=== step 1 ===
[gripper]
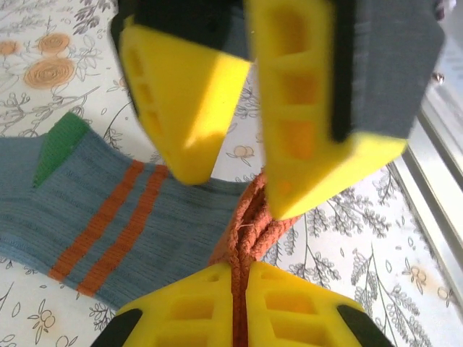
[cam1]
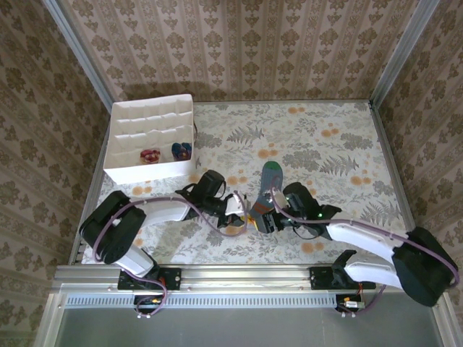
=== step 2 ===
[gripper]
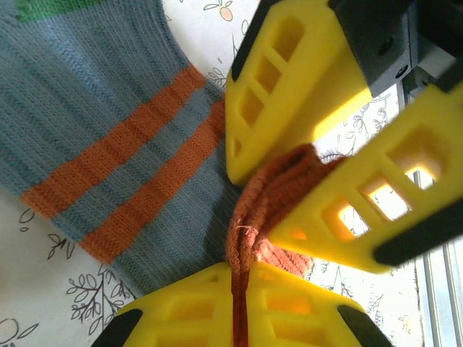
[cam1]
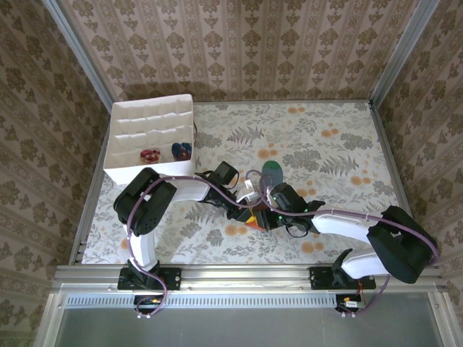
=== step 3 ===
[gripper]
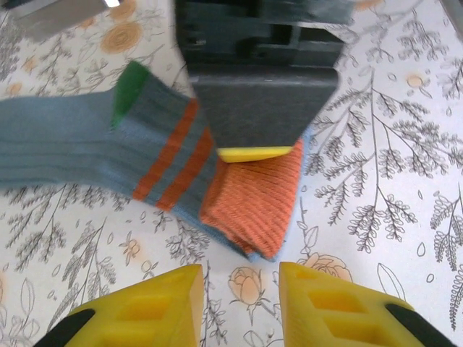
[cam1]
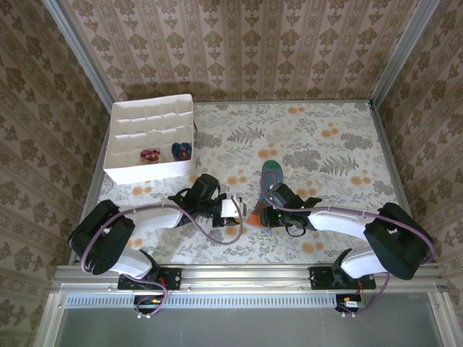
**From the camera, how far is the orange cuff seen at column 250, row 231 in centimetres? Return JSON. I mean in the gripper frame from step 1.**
{"result_cm": 9.1}

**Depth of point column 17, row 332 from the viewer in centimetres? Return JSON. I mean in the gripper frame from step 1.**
{"result_cm": 13.7}

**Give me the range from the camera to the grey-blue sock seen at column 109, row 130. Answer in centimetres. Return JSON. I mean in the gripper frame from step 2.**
{"result_cm": 9.2}

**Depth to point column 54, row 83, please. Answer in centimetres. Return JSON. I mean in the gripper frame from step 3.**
{"result_cm": 24.3}

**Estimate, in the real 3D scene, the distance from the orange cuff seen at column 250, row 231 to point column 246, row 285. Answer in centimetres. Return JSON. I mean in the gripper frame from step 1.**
{"result_cm": 1.9}

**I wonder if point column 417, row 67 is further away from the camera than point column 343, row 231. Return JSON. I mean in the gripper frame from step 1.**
{"result": false}

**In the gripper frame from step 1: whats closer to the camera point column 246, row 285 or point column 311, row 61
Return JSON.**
{"result": "point column 311, row 61"}

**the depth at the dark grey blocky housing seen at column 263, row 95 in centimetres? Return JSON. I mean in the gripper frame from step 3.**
{"result_cm": 10.3}

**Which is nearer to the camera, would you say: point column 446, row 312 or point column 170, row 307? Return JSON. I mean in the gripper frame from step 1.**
{"result": "point column 170, row 307"}

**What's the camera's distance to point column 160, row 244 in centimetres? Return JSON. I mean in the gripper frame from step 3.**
{"result_cm": 16.3}

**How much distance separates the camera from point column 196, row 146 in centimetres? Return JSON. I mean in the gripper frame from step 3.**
{"result_cm": 17.3}

